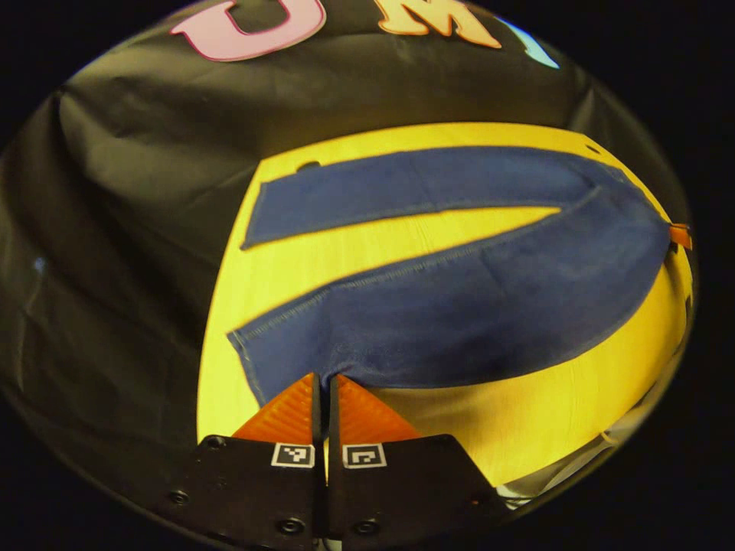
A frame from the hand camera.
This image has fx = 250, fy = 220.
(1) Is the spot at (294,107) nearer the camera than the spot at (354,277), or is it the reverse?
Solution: The spot at (354,277)
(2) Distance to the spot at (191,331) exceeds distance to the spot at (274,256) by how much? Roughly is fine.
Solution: Approximately 171mm
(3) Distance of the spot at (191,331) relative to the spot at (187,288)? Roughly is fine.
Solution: Approximately 146mm
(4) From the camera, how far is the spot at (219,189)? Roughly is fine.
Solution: Approximately 483mm
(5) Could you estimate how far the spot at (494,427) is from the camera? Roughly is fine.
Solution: Approximately 164mm
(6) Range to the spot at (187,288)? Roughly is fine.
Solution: Approximately 547mm
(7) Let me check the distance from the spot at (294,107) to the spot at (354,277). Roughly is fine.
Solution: Approximately 436mm
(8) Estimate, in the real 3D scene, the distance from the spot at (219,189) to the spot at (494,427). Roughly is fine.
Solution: Approximately 702mm
